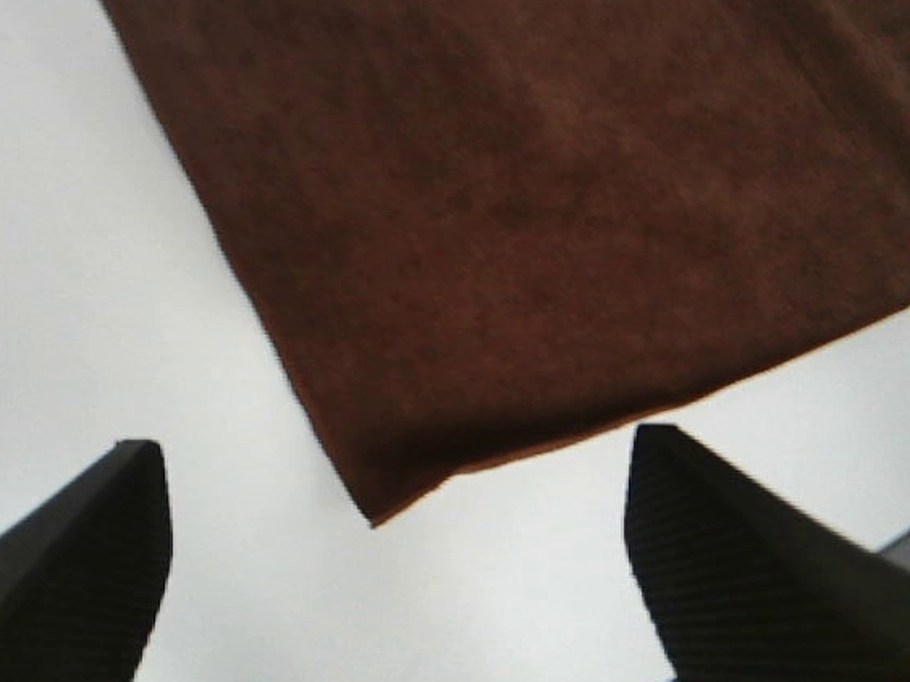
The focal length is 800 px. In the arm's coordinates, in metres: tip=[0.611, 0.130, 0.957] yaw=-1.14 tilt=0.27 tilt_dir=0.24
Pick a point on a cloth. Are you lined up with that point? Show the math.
Cloth: at (539, 185)
Going straight down, the gripper lands at: (352, 302)
Gap right in the image ~ 0.080 m
Gap up in the image ~ 0.051 m
Image right, in the arm's axes = (cos(yaw), sin(yaw)) = (cos(-1.14), sin(-1.14)) = (0.418, -0.909)
Image up, in the arm's axes = (-sin(yaw), cos(yaw)) = (0.909, 0.418)
Move = gap right * image right + gap up * image up = 0.080 * (0.418, -0.909) + 0.051 * (0.909, 0.418) = (0.080, -0.051) m
New position = tip + move = (0.611, 0.130) + (0.080, -0.051) = (0.691, 0.079) m
Length of the move = sqrt(0.080**2 + (-0.051)**2) = 0.095 m
Lined up (within 0.02 m)? 0.095 >= 0.02, so no
